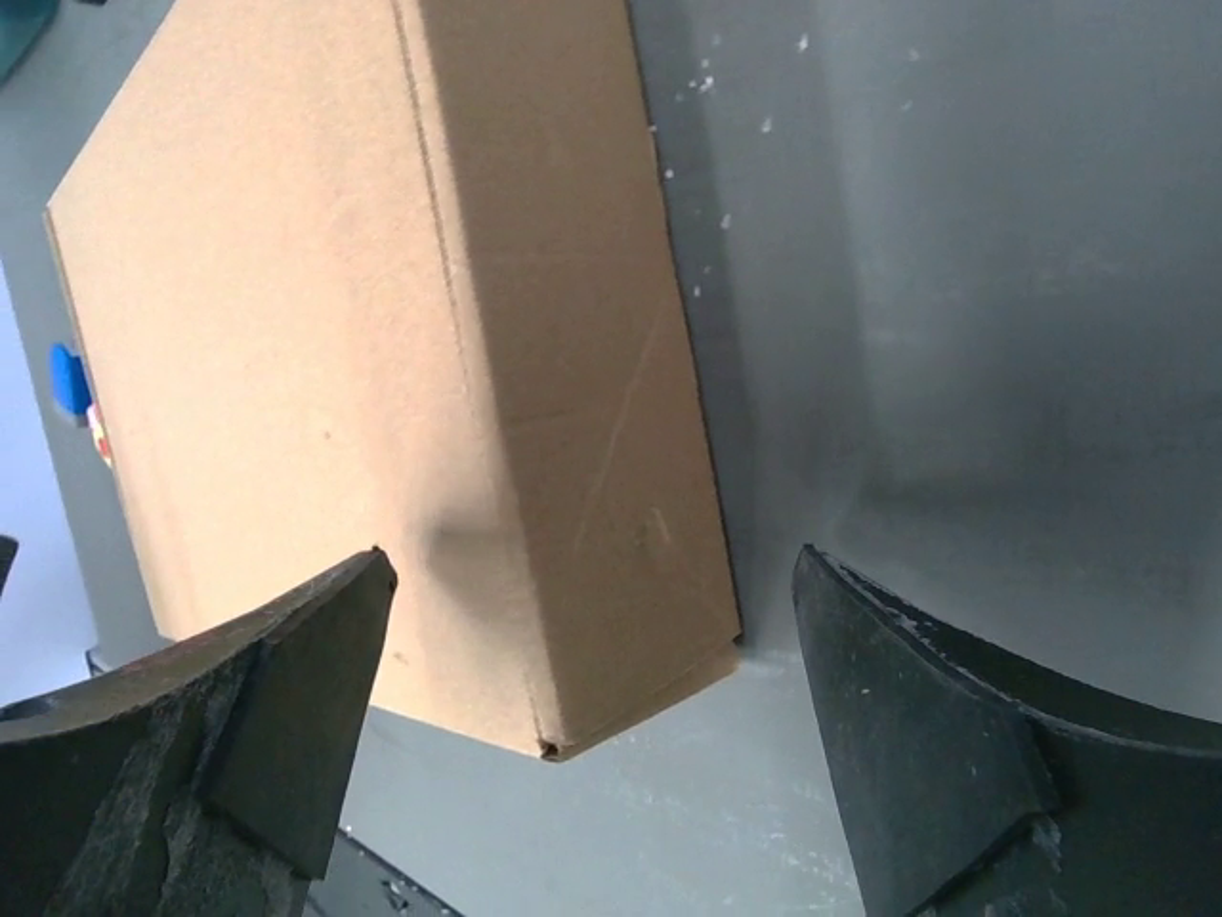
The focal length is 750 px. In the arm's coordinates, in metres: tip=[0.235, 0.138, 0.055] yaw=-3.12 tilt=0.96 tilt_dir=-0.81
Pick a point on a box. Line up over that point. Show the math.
Box: pixel (358, 230)
Going straight down, the gripper lands at: (592, 566)
Gap right in the image: about -0.045 m
Gap up in the image: about 0.064 m
Image right, in the arm's axes = (cos(yaw), sin(yaw)) = (cos(-3.12), sin(-3.12)) = (-1.000, -0.022)
Image up, in the arm's axes = (-sin(yaw), cos(yaw)) = (0.022, -1.000)
Move = gap right * image right + gap up * image up = -0.045 * (-1.000, -0.022) + 0.064 * (0.022, -1.000) = (0.046, -0.063) m
Goal = tip + move = (0.235, 0.138) + (0.046, -0.063) = (0.281, 0.075) m
Distance to move = sqrt(0.046^2 + (-0.063)^2) = 0.078 m
Lined up before the move (within 0.02 m)? 0.078 >= 0.02, so no
